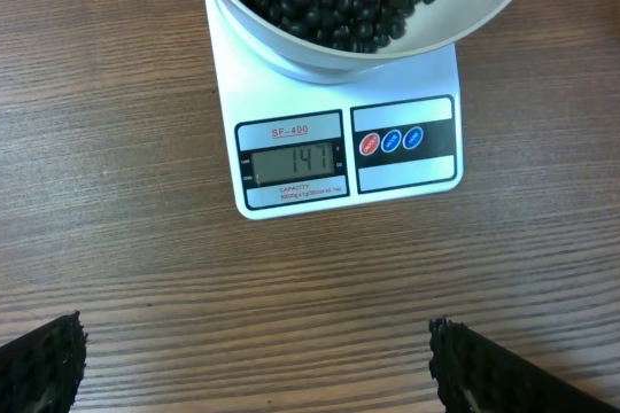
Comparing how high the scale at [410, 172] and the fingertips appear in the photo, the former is higher.
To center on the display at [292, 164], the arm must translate right.
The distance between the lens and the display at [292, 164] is 23.7 cm.
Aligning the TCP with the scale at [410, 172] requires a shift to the right.
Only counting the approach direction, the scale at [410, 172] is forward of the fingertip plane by 15.8 cm.
